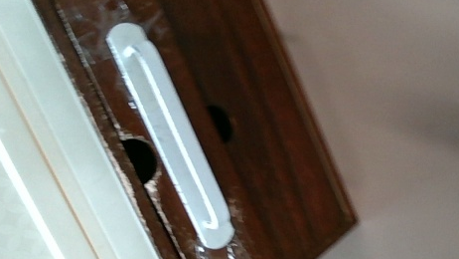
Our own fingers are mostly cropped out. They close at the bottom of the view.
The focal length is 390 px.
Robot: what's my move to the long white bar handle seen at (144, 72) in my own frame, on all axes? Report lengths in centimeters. 9.7 centimetres left; 7.3 centimetres up; 17.8 centimetres forward
